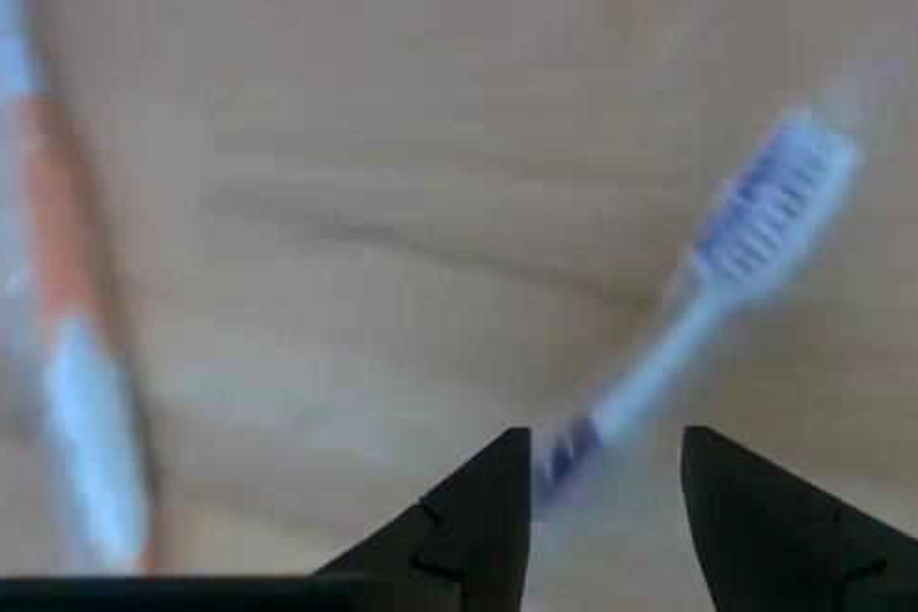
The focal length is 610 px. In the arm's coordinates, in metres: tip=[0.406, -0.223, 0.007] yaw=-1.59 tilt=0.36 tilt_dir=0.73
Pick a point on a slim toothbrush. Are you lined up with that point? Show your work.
Slim toothbrush: at (92, 437)
Going straight down, the gripper lands at: (610, 436)
Offset right in the image ≈ -0.123 m
Offset up in the image ≈ -0.007 m
Image right, in the arm's axes = (cos(yaw), sin(yaw)) = (cos(-1.59), sin(-1.59)) = (-0.019, -1.000)
Image up, in the arm's axes = (-sin(yaw), cos(yaw)) = (1.000, -0.019)
Move = offset right · image right + offset up · image up = -0.123 · (-0.019, -1.000) + (-0.007) · (1.000, -0.019) = (-0.005, 0.123) m
Target = tip + move = (0.406, -0.223) + (-0.005, 0.123) = (0.401, -0.100) m
Distance to move = √((-0.005)² + 0.123²) = 0.123 m
Lined up (within 0.02 m)? 0.123 ≥ 0.02, so no
